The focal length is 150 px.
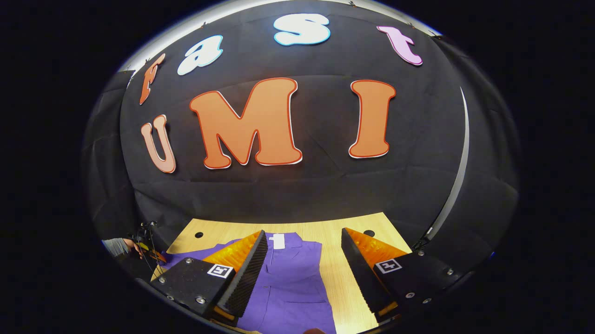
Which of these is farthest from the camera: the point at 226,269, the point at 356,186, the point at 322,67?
the point at 356,186

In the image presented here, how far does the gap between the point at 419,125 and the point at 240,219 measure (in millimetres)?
942

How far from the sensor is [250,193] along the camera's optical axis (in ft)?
1.85

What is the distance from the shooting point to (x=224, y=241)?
56.9cm

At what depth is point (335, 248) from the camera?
519mm

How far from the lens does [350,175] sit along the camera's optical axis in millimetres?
523

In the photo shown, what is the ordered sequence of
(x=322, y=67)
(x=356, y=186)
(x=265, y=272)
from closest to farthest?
(x=322, y=67) → (x=265, y=272) → (x=356, y=186)

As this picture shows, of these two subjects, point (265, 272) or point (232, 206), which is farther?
point (232, 206)

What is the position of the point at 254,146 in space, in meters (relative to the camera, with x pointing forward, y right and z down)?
(0.434, -0.135, -0.087)

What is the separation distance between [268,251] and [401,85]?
0.86 m

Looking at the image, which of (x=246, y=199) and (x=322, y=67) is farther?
(x=246, y=199)

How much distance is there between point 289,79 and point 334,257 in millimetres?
687

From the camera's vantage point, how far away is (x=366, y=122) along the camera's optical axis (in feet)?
1.32

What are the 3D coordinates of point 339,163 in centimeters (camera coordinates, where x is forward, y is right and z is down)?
(48.8, 13.7, -3.0)

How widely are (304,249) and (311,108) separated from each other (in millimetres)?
572

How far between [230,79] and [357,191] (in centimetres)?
64.6

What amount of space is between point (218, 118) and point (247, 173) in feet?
0.77

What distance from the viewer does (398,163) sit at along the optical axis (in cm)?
49.8

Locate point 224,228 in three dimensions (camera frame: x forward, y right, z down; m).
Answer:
(0.668, -0.388, 0.342)

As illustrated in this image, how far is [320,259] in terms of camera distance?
0.46m

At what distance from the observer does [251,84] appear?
33.6 cm

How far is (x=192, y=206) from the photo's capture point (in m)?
0.62

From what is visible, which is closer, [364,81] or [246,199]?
[364,81]
